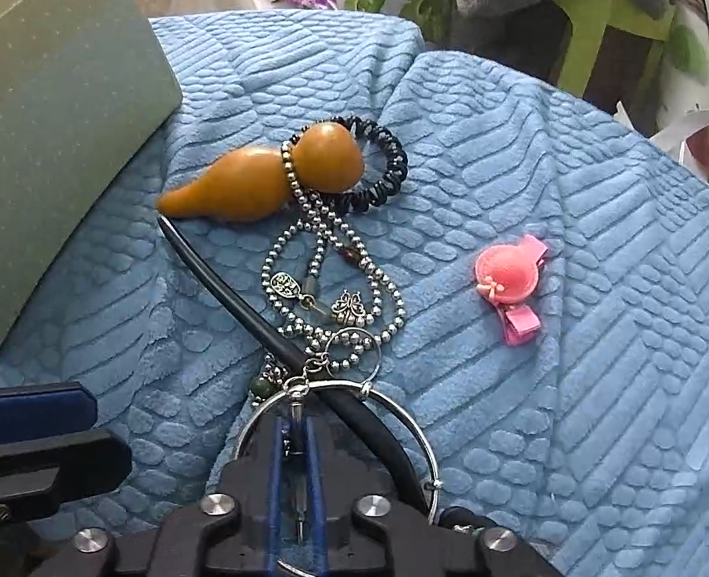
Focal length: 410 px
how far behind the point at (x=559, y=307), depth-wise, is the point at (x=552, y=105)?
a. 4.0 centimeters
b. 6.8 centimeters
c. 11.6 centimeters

b.

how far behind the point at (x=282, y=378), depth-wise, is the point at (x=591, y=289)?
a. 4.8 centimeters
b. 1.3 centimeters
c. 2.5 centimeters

c.

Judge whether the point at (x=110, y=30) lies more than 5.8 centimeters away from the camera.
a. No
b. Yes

b.

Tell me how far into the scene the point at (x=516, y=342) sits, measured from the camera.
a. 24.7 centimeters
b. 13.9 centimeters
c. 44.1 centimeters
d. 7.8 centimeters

b.

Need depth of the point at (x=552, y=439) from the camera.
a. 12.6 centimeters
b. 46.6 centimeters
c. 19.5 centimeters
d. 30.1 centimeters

a.

